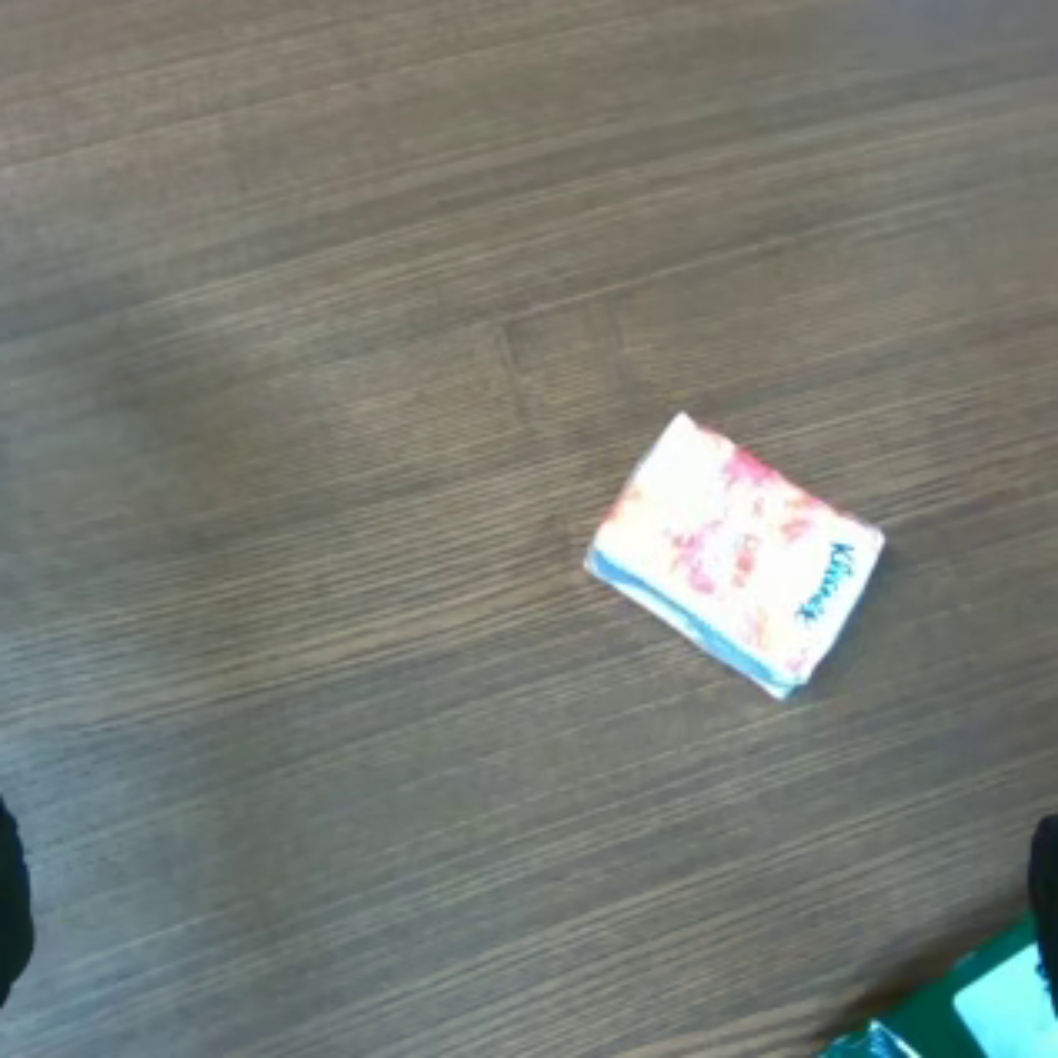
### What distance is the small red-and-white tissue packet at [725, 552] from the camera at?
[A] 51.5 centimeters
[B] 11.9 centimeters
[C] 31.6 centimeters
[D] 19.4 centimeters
C

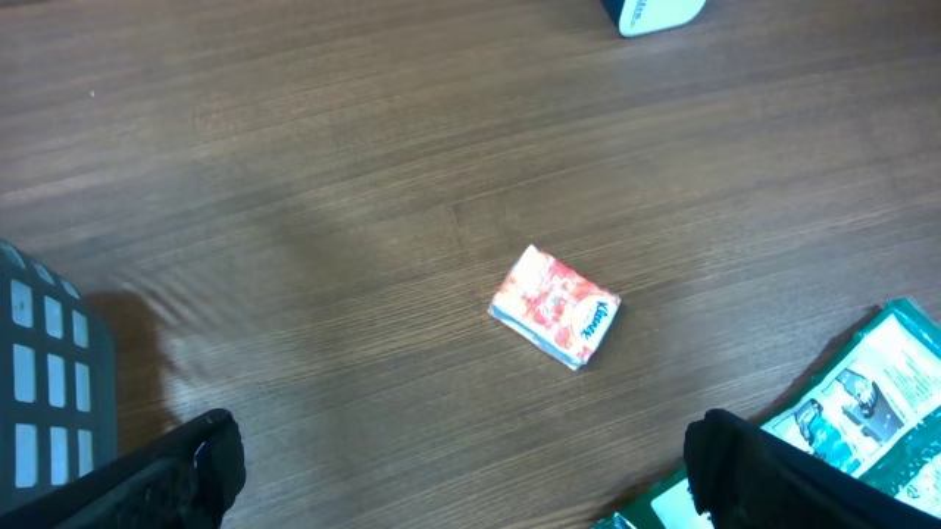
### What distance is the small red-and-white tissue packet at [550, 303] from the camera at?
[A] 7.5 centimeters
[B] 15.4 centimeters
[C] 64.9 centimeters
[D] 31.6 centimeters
D

